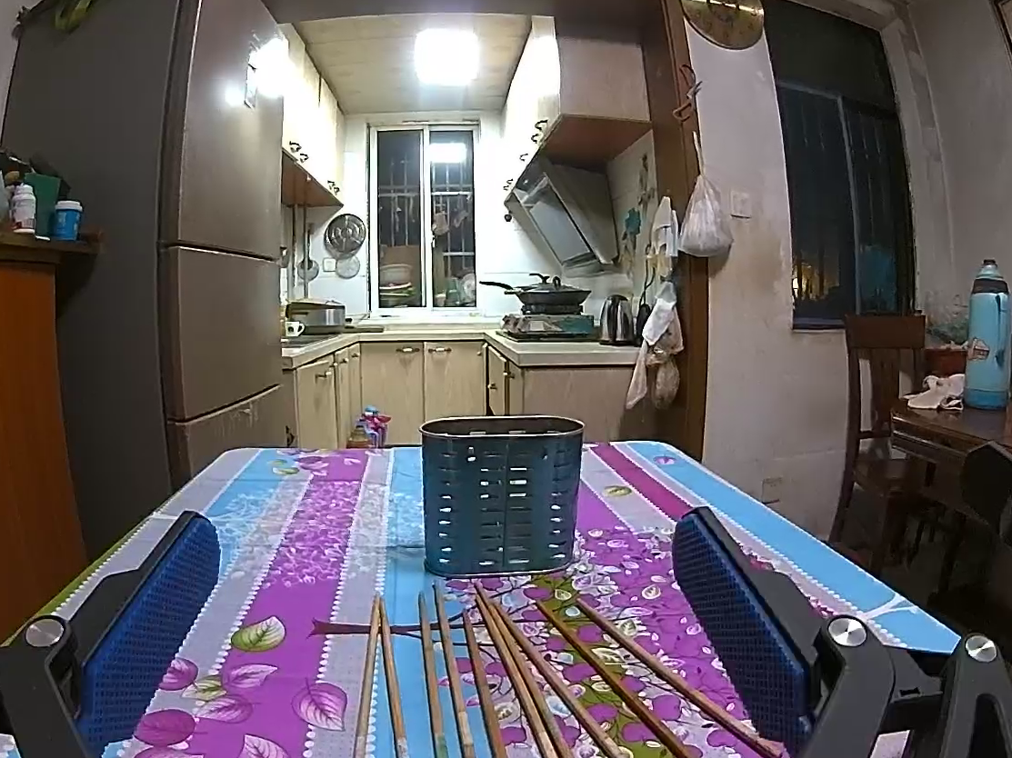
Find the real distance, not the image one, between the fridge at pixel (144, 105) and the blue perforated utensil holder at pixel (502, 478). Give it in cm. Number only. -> 104.4
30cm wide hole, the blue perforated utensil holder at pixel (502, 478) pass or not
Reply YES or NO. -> YES
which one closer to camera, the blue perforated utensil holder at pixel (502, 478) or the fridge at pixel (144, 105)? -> blue perforated utensil holder
